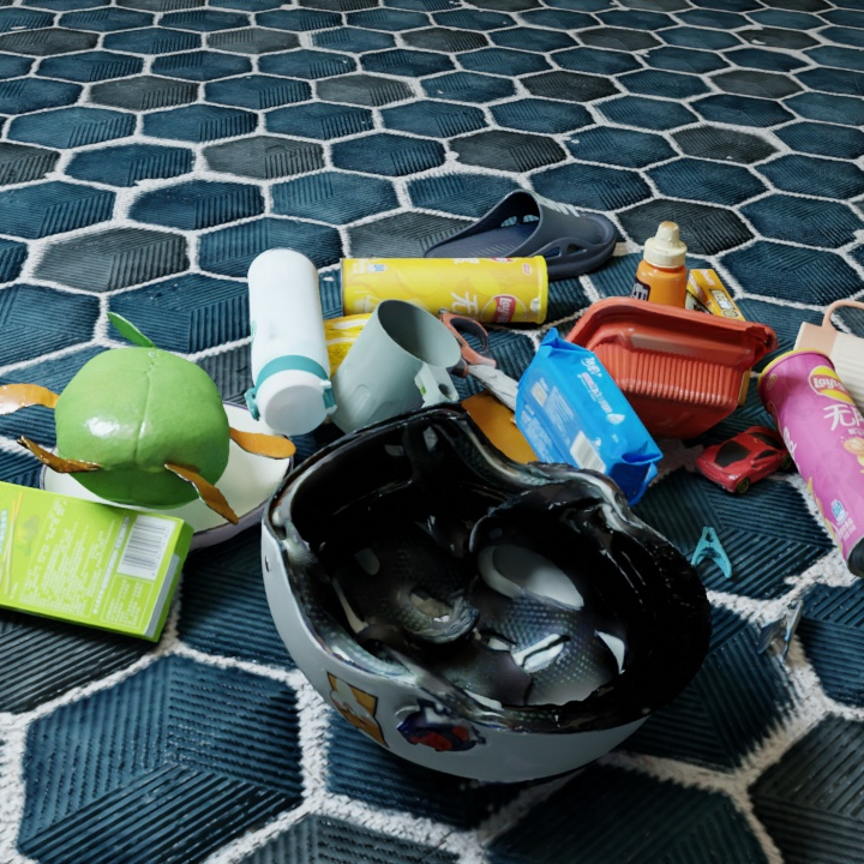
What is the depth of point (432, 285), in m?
1.11
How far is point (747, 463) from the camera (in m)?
0.96
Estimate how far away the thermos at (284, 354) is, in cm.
97.1
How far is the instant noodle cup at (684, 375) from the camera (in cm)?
95.9
